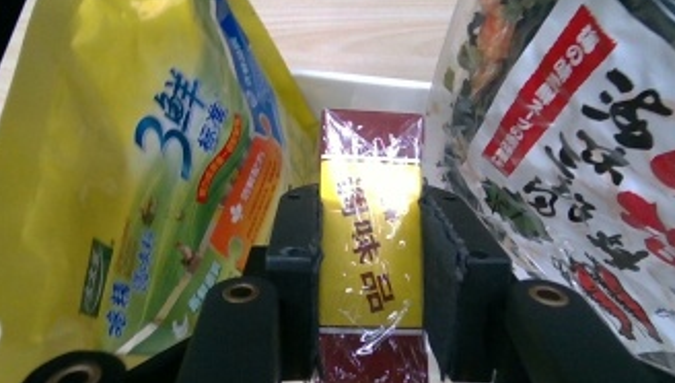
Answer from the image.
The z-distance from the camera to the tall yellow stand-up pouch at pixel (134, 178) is 11.9 cm.
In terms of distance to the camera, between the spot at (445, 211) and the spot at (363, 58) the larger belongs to the spot at (363, 58).
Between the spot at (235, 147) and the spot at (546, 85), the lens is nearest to the spot at (546, 85).
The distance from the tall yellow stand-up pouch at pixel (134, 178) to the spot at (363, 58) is 23.0 cm.
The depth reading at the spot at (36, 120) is 8.8 cm.
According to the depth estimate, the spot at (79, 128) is 10.0 cm from the camera.
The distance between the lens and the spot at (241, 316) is 6.6 cm.
